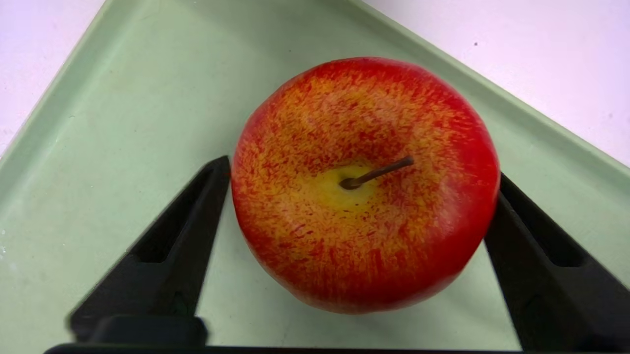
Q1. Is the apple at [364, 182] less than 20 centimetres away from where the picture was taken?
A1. yes

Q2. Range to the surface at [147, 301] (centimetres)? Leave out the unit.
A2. 6.3

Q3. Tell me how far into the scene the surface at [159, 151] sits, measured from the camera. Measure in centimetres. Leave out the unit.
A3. 15.8

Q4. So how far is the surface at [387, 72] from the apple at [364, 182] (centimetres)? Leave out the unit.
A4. 2.9

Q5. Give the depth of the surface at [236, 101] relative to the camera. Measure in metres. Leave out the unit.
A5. 0.155

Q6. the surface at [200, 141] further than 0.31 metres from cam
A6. no

